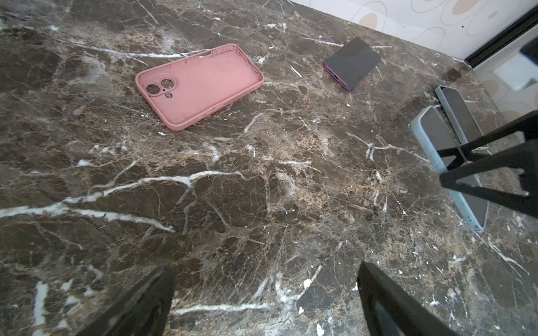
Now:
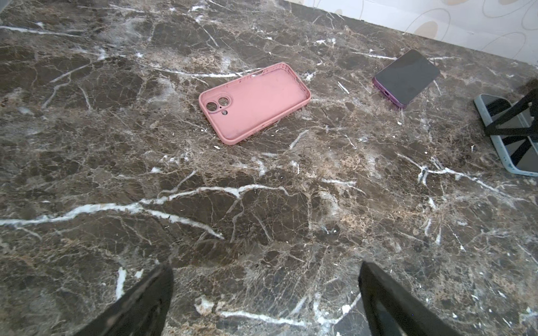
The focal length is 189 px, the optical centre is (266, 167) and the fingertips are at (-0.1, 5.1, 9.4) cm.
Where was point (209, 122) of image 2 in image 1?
[150, 107]
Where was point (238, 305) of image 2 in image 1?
[194, 299]
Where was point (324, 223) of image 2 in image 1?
[283, 203]
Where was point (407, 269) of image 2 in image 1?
[360, 237]
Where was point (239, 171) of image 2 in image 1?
[189, 158]
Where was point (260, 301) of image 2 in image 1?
[219, 291]
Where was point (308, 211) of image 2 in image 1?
[266, 193]
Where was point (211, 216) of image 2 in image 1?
[159, 209]
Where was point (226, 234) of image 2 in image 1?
[177, 227]
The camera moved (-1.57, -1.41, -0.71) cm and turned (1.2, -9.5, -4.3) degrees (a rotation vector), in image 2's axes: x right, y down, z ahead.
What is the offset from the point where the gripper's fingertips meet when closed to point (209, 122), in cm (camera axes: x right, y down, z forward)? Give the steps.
Same point in image 1: (150, 107)
Lens distortion: small
With the camera's turn undone = (150, 107) rotated by (-1.2, 9.5, 4.3) degrees = (194, 109)
Shift in x = 194 - 209 = -15 px
Pixels from centre = 194 - 266 = -72 px
Depth = (focal length · move right - pixels from centre · move ahead) / shift = (189 · (-1.57) - (-72) · (-0.71)) / (-15) = (-296.73 - 51.12) / (-15) = -347.85 / (-15) = 23.2 cm
Right of the camera ≈ -7.1 cm
Down from the camera ≈ -5.2 cm
Offset = (right, down, depth) - fingertips = (-7.1, -5.2, 23.2) - (-0.1, 5.1, 9.4) = (-7.0, -10.3, 13.8) cm
If I closed now, would that point be between the fingertips? no
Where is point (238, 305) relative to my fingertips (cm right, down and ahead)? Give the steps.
Same point in image 1: (194, 299)
Lens distortion: small
With the camera's turn undone = (194, 299) rotated by (-1.2, 9.5, 4.3) degrees = (218, 294)
Shift in x = 218 - 238 = -20 px
Pixels from centre = 218 - 266 = -48 px
Depth = (focal length · move right - pixels from centre · move ahead) / shift = (189 · (-1.57) - (-48) · (-0.71)) / (-20) = (-296.73 - 34.08) / (-20) = -330.81 / (-20) = 16.5 cm
Right of the camera ≈ -2.5 cm
Down from the camera ≈ 11.2 cm
Offset = (right, down, depth) - fingertips = (-2.5, 11.2, 16.5) - (-0.1, 5.1, 9.4) = (-2.4, 6.1, 7.1) cm
If I closed now, would that point be between the fingertips? no
